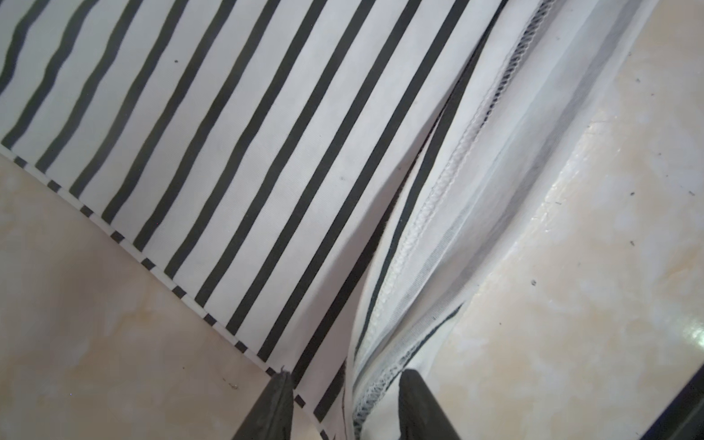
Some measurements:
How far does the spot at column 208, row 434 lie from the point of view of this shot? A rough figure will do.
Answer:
The depth is 0.14 meters.
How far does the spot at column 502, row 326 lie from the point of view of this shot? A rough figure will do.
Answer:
The depth is 0.14 meters.
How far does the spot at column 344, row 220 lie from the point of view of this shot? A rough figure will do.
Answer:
The depth is 0.14 meters.
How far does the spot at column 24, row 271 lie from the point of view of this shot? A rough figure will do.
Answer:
The depth is 0.14 meters.
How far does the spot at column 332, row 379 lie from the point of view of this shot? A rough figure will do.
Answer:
The depth is 0.14 meters.
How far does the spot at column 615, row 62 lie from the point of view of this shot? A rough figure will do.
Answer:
The depth is 0.14 meters.
